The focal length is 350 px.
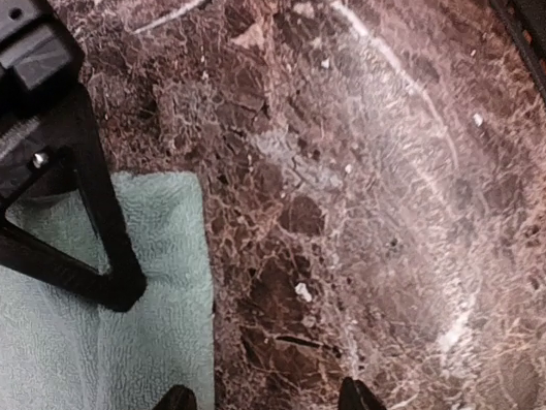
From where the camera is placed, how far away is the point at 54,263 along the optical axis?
103 mm

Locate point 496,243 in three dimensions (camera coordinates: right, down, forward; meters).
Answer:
(0.094, 0.015, 0.127)

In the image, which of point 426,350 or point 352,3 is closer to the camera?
point 426,350

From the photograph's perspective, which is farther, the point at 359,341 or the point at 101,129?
the point at 101,129

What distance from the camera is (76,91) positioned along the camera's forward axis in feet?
0.306

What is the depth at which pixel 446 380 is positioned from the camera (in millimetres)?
123

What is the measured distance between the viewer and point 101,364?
0.126m

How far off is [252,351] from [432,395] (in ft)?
0.258

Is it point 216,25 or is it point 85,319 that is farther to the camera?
point 216,25

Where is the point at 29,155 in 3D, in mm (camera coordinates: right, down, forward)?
(-72, -15, 87)

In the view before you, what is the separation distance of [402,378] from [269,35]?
157 millimetres

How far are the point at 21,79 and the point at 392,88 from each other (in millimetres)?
134

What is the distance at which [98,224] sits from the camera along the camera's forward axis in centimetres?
11.0

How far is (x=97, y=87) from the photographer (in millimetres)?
156

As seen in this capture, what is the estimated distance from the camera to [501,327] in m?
0.123

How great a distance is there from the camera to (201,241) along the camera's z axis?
0.136 meters

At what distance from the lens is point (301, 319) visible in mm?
133

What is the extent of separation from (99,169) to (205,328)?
0.072m

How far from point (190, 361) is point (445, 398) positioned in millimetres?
107

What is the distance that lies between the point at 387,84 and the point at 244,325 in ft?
0.381

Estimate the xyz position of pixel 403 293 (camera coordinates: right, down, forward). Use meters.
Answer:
(0.051, 0.034, 0.130)
